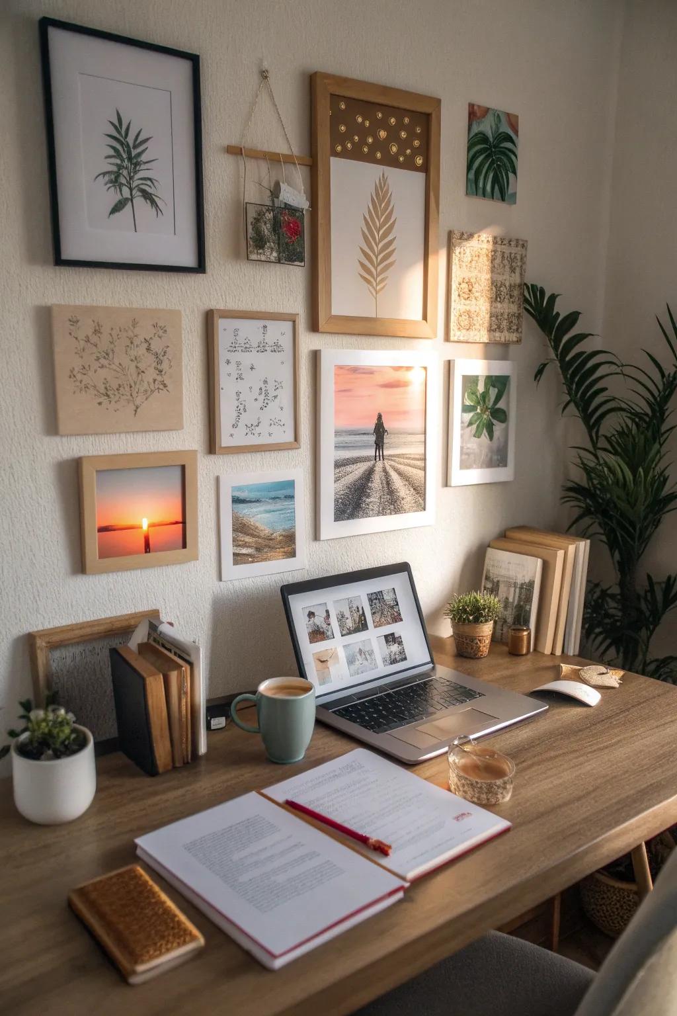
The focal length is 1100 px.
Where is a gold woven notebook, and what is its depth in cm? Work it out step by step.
Position in the image: (135, 923)
Endpoints: (85, 882), (183, 960)
Apparent size = √((183 - 85)² + (960 - 882)²) = 125 px
True size ≈ 12.4 cm
Depth = focal length × true size / apparent size = 1100 × 12.4 / 125 = 109.1 cm
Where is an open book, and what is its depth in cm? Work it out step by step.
Position in the image: (307, 860)
Endpoints: (172, 885), (504, 821)
Apparent size = √((504 - 172)² + (885 - 821)²) = 338 px
True size ≈ 36.5 cm
Depth = focal length × true size / apparent size = 1100 × 36.5 / 338 = 118.8 cm
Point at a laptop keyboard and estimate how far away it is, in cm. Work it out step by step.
Position in the image: (401, 704)
Endpoints: (334, 714), (480, 692)
Apparent size = √((480 - 334)² + (714 - 692)²) = 148 px
True size ≈ 20.7 cm
Depth = focal length × true size / apparent size = 1100 × 20.7 / 148 = 153.9 cm
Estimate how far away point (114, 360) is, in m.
1.42
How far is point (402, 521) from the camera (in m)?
1.75
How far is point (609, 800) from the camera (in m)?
1.31
